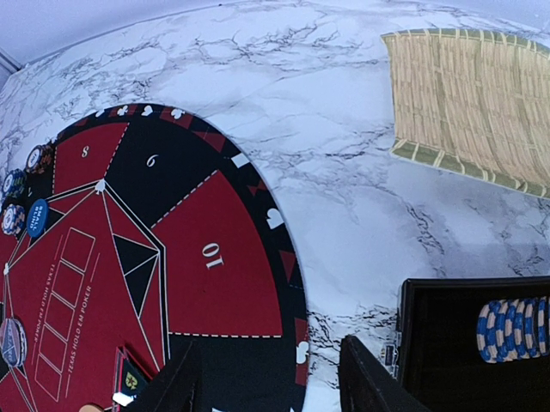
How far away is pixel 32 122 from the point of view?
0.38 metres

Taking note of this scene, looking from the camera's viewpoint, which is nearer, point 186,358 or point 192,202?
point 186,358

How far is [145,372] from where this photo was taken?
197mm

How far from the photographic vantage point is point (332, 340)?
0.589 ft

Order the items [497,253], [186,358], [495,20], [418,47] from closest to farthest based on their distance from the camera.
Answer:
[186,358], [497,253], [418,47], [495,20]

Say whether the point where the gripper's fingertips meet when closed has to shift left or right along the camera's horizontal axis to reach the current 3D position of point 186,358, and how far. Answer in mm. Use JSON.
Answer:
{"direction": "left", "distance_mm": 25}

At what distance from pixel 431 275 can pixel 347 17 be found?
27.2cm

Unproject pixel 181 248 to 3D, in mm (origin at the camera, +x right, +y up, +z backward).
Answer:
(-68, -35, -225)

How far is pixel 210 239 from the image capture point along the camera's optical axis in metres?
0.22

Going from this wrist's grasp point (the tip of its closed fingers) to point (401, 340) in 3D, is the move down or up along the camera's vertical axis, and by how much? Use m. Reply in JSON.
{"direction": "down", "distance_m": 0.023}

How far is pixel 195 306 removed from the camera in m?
0.21

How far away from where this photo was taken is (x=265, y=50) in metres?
0.28

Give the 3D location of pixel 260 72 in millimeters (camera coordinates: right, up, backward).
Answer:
(-7, 129, -271)

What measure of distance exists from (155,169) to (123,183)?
1.55 inches

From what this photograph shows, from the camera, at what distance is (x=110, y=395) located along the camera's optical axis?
19.5 cm

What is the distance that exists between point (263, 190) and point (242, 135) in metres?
0.06

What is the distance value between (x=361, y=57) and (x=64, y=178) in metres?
0.35

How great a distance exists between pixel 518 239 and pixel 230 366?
9.06 inches

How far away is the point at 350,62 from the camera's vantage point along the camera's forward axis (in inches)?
9.88

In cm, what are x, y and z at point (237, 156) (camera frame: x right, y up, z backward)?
(-2.5, 3.9, -24.2)

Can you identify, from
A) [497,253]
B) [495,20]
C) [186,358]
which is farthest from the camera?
[495,20]

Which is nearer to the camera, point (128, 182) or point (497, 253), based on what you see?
point (497, 253)

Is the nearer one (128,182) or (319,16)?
(128,182)

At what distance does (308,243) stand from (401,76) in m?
0.15

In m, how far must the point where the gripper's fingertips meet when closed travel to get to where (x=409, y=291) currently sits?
0.10

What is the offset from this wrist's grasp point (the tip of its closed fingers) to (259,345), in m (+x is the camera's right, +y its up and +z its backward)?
(-0.007, -0.045, -0.094)

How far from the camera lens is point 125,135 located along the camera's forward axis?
287 millimetres
